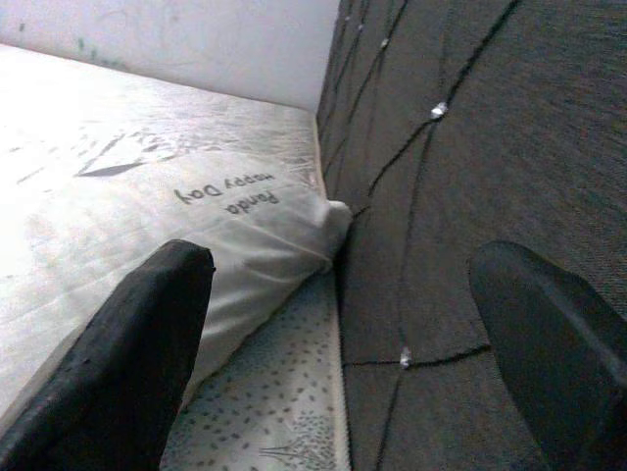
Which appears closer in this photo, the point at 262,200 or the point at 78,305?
the point at 78,305

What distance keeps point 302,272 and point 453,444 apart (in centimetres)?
29.3

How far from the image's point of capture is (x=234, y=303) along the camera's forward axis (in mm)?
392

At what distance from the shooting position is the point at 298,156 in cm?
100.8

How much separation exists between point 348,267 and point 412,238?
216mm

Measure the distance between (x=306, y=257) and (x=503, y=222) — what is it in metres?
0.305

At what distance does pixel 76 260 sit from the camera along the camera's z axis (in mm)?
337

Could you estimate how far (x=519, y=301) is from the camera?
0.269 feet

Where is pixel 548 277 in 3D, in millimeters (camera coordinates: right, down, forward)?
(46, 8, 77)

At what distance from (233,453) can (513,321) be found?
1.190 ft

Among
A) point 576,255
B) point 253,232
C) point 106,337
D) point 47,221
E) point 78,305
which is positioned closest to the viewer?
point 106,337

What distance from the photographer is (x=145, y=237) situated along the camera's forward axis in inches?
14.88

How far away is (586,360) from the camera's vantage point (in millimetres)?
63

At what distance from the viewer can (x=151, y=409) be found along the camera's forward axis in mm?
70

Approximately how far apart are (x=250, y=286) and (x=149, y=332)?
35.3cm

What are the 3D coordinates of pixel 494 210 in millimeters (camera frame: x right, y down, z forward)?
(107, -14, 234)

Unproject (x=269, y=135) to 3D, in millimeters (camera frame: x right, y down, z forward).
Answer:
(-118, -266, 1085)

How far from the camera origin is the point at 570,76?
0.188m

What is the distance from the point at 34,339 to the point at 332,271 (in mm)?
421

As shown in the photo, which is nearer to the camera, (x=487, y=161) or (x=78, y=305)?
(x=487, y=161)

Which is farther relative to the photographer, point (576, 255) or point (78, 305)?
point (78, 305)

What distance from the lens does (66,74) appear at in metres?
1.171

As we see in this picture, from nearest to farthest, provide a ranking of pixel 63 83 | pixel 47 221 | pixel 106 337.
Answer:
pixel 106 337 → pixel 47 221 → pixel 63 83
